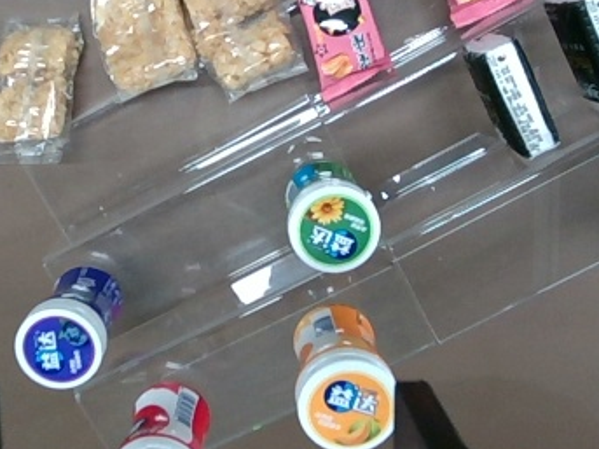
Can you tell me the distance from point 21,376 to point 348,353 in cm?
36.6

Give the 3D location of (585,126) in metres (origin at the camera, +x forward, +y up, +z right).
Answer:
(0.526, 0.076, 0.218)

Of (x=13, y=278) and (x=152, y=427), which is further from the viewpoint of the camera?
(x=13, y=278)

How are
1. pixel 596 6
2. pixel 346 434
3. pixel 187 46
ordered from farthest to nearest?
pixel 187 46 > pixel 596 6 > pixel 346 434

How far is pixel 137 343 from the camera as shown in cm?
60.0

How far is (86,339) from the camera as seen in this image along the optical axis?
1.387 feet

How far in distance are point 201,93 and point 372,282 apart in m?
0.214

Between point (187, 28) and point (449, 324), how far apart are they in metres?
0.338

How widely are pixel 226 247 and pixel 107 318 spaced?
14.6 cm

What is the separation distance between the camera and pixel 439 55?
544mm

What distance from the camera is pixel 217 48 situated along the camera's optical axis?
0.496 metres

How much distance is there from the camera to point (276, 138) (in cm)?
55.8

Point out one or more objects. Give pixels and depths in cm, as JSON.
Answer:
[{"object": "green gum", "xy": [334, 221], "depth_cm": 40.8}]

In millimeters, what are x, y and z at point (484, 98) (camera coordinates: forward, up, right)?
(446, 83, 121)

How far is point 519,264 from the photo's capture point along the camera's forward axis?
23.57 inches

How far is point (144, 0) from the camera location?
498 millimetres

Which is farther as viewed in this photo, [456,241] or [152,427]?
[456,241]

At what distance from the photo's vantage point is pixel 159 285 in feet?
1.928
